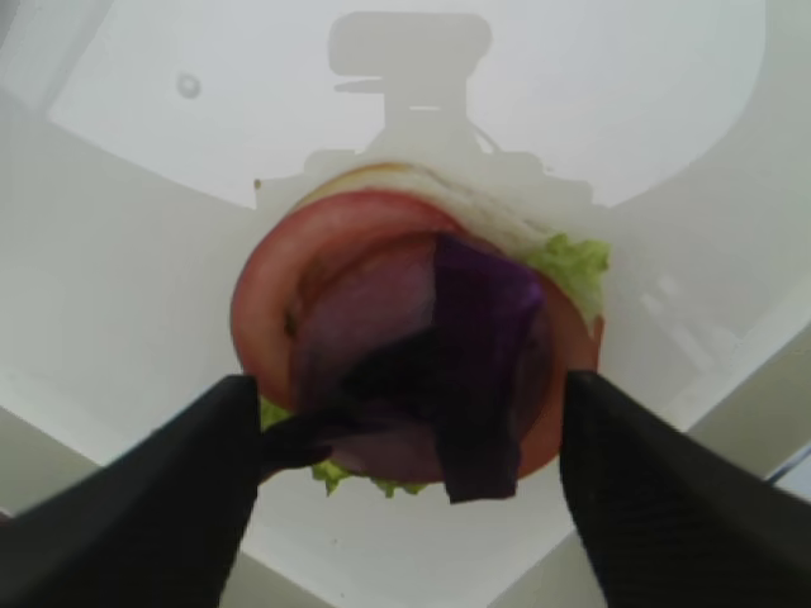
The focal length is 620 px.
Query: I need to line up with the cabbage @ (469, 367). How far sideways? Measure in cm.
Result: right 1.1
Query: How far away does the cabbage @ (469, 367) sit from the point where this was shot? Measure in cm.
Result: 12.3
